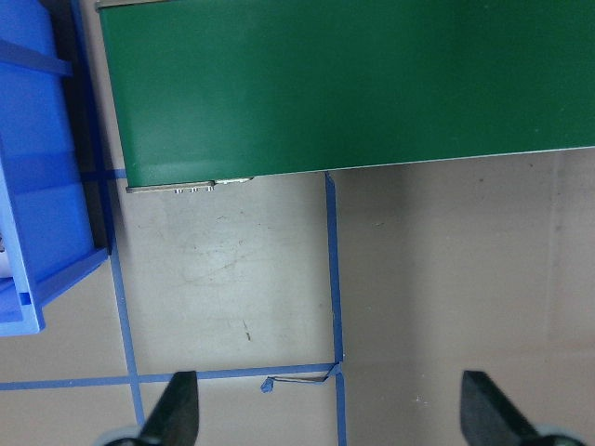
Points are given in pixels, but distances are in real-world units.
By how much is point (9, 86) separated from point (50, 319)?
10.42 inches

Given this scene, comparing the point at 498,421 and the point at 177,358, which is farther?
the point at 177,358

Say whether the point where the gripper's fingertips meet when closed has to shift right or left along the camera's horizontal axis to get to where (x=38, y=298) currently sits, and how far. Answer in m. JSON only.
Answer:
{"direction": "left", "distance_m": 0.219}

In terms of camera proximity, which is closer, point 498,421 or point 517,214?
point 498,421

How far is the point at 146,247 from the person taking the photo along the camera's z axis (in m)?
0.47

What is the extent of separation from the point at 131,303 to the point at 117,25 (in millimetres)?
285

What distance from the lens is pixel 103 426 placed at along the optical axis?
513mm

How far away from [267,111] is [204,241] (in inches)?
6.62

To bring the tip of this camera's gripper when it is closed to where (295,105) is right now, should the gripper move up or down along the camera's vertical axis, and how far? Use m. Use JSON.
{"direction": "up", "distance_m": 0.161}

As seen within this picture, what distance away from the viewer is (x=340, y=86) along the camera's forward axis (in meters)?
0.37

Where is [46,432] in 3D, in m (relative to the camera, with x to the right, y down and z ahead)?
(-0.303, 0.250, 0.514)

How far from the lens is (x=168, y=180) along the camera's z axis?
385 mm

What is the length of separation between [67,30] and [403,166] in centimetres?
36.4

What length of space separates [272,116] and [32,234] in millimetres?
222

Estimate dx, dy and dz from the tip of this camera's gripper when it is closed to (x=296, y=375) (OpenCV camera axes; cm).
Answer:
(-1.7, 11.8, 34.1)

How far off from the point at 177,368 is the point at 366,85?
37.1 centimetres

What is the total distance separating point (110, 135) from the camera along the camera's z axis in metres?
0.45

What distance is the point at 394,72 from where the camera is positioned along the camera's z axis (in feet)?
1.21

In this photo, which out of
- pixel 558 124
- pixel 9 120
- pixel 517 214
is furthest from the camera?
pixel 517 214

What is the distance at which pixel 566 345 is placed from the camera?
497mm

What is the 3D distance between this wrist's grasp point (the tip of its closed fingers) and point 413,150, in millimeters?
267

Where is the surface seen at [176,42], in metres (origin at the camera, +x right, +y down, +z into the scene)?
(-0.104, -0.153, 0.362)

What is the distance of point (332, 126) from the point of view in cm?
37.6

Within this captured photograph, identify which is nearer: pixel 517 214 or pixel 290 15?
pixel 290 15

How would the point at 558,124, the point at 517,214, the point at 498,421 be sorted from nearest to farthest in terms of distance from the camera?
the point at 498,421 < the point at 558,124 < the point at 517,214

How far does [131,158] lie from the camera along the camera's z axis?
1.249 ft

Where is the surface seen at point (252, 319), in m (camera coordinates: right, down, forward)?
(-0.054, 0.107, 0.487)
